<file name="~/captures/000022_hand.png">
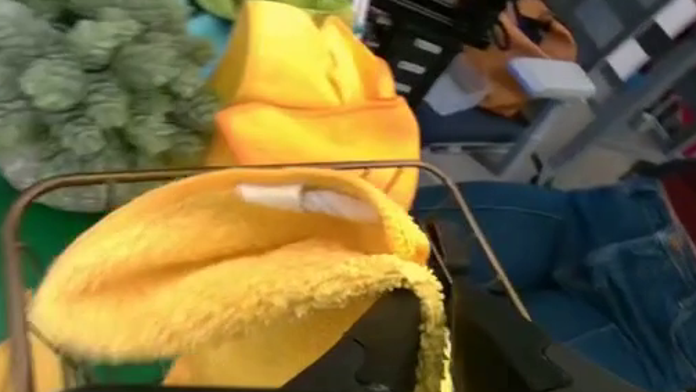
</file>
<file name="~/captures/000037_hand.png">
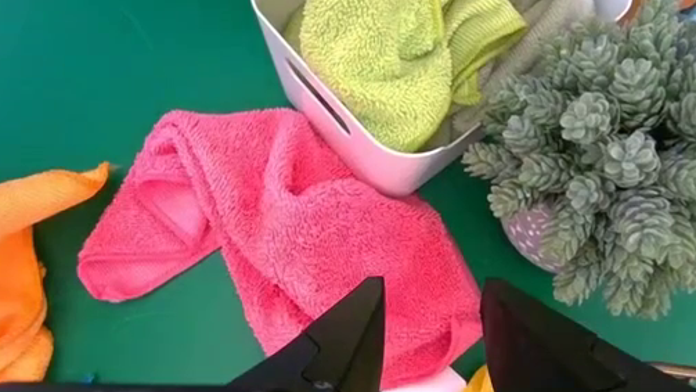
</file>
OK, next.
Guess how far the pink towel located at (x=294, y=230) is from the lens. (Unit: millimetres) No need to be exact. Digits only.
237
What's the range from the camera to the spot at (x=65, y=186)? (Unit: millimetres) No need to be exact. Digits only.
239
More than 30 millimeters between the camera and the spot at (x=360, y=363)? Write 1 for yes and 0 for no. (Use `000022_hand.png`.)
1
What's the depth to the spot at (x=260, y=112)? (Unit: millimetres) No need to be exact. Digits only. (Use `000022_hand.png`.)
255
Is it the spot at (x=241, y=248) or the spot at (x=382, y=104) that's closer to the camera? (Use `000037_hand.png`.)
spot at (x=382, y=104)
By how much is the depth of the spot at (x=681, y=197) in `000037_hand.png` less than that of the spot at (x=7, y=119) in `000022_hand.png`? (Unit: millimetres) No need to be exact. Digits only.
39
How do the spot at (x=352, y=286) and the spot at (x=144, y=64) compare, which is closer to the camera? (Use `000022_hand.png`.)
spot at (x=352, y=286)
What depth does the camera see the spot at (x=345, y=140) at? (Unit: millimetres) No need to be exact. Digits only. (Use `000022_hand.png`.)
281
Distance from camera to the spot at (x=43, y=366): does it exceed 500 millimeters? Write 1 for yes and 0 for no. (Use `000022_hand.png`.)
0
